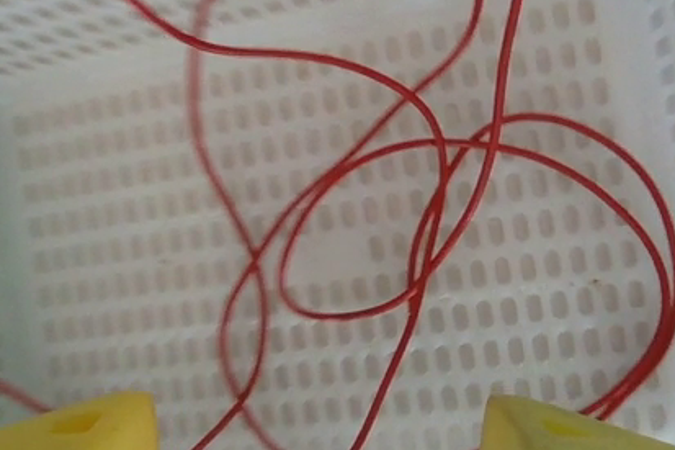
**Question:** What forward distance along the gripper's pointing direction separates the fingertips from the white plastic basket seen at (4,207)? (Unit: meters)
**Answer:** 0.182 meters.

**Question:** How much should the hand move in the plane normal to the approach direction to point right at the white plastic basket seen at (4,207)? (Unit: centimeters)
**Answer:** Left: 14.0 centimeters, then down: 6.1 centimeters.

